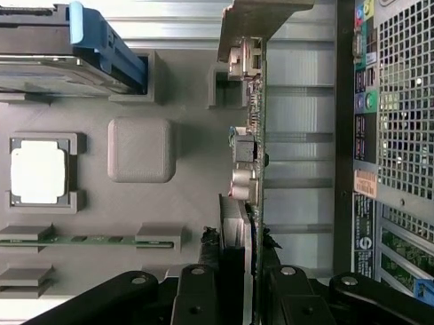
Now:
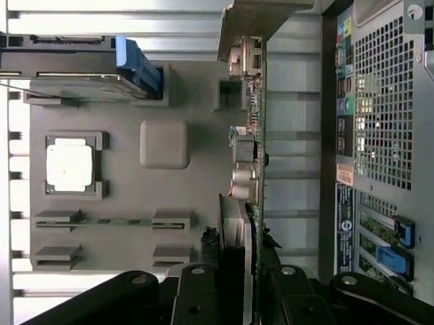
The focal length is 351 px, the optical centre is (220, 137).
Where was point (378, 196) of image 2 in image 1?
[412, 213]
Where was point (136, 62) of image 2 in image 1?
[99, 40]
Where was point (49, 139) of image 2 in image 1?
[14, 142]
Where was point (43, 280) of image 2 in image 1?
[9, 307]
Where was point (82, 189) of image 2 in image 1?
[53, 201]
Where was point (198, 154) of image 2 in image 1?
[190, 159]
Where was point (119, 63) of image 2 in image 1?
[74, 40]
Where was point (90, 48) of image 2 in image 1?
[36, 21]
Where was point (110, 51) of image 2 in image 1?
[63, 24]
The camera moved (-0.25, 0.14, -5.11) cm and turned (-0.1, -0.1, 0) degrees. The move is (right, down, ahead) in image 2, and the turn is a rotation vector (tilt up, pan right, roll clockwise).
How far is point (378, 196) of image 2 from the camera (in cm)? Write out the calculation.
Same point in image 1: (412, 213)
Lens distortion: small
With the camera's turn undone = (412, 213) rotated by (0.1, 0.1, 0) degrees = (413, 212)
Shift in x = 413 - 378 = 35 px
Pixels from centre = 413 - 220 = 193 px
Depth = (focal length * move right - pixels from centre * move ahead) / shift = (351 * (-0.25) - 193 * (-5.11)) / 35 = (-87.75 - (-986.23)) / 35 = 898.48 / 35 = 25.7 cm
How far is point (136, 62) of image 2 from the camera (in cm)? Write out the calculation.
Same point in image 1: (99, 40)
Lens distortion: small
With the camera's turn undone = (99, 40) rotated by (0.1, 0.1, 0) degrees = (100, 39)
Shift in x = 100 - 136 = -36 px
Pixels from centre = 100 - 220 = -120 px
Depth = (focal length * move right - pixels from centre * move ahead) / shift = (351 * (-0.25) - (-120) * (-5.11)) / (-36) = (-87.75 - 613.2) / (-36) = -700.95 / (-36) = 19.5 cm
